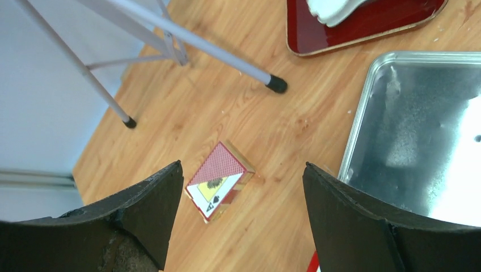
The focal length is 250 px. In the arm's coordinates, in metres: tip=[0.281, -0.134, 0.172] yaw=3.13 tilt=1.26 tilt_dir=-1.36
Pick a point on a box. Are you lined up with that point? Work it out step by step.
Box: pixel (226, 171)
Where the gripper would land if lowered straight down: (321, 188)
Offset right in the image: about -0.118 m
Offset up in the image: about 0.027 m
Image right, in the arm's axes = (cos(yaw), sin(yaw)) = (cos(3.13), sin(3.13)) = (-1.000, 0.012)
Image up, in the arm's axes = (-sin(yaw), cos(yaw)) = (-0.012, -1.000)
Move = offset right * image right + offset up * image up = -0.118 * (-1.000, 0.012) + 0.027 * (-0.012, -1.000) = (0.118, -0.028) m
Goal = tip + move = (0.281, -0.134) + (0.118, -0.028) = (0.399, -0.162) m
Distance to move = sqrt(0.118^2 + (-0.028)^2) = 0.121 m
Lined up (within 0.02 m)? 0.121 >= 0.02, so no
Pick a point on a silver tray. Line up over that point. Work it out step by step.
Silver tray: pixel (411, 161)
Where the gripper would land if lowered straight down: (321, 188)
Offset right in the image: about 0.089 m
Offset up in the image: about 0.022 m
Image right, in the arm's axes = (cos(yaw), sin(yaw)) = (cos(3.13), sin(3.13)) = (-1.000, 0.012)
Image up, in the arm's axes = (-sin(yaw), cos(yaw)) = (-0.012, -1.000)
Move = offset right * image right + offset up * image up = 0.089 * (-1.000, 0.012) + 0.022 * (-0.012, -1.000) = (-0.089, -0.021) m
Goal = tip + move = (0.281, -0.134) + (-0.089, -0.021) = (0.192, -0.155) m
Distance to move = sqrt((-0.089)^2 + (-0.021)^2) = 0.091 m
Lined up to begin with (within 0.02 m)? 0.091 >= 0.02, so no
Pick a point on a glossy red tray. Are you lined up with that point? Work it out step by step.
Glossy red tray: pixel (383, 17)
Where the gripper would land if lowered straight down: (321, 188)
Offset right in the image: about 0.088 m
Offset up in the image: about 0.187 m
Image right, in the arm's axes = (cos(yaw), sin(yaw)) = (cos(3.13), sin(3.13)) = (-1.000, 0.012)
Image up, in the arm's axes = (-sin(yaw), cos(yaw)) = (-0.012, -1.000)
Move = offset right * image right + offset up * image up = 0.088 * (-1.000, 0.012) + 0.187 * (-0.012, -1.000) = (-0.090, -0.186) m
Goal = tip + move = (0.281, -0.134) + (-0.090, -0.186) = (0.191, -0.320) m
Distance to move = sqrt((-0.090)^2 + (-0.186)^2) = 0.207 m
Lined up (within 0.02 m)? 0.207 >= 0.02, so no
